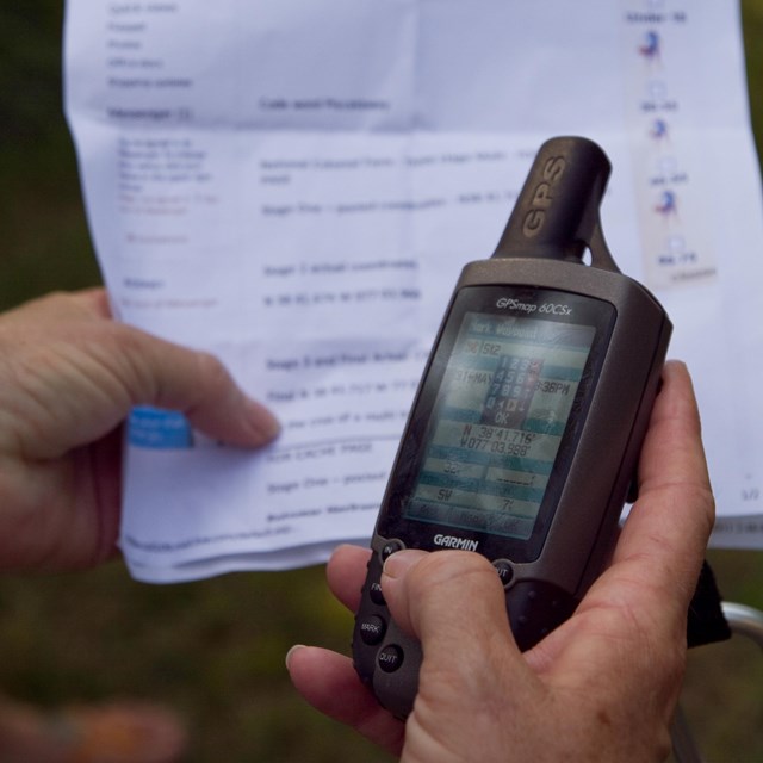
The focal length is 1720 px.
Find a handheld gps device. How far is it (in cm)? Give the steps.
Pixel: (525, 419)
Edges: (405, 714), (606, 156)
Size in pixels = √((606 - 405)² + (714 - 156)²) = 593 px
Actual size ≈ 14.8 cm
Depth = focal length × actual size / size in pixels = 1720 × 14.8 / 593 = 42.9 cm
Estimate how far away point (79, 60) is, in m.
0.545
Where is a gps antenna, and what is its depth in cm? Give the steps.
Pixel: (560, 205)
Edges: (544, 256), (583, 138)
Size in pixels = √((583 - 544)² + (256 - 138)²) = 124 px
Actual size ≈ 3.3 cm
Depth = focal length × actual size / size in pixels = 1720 × 3.3 / 124 = 45.8 cm
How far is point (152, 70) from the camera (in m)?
0.544
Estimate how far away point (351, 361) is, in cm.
53.7
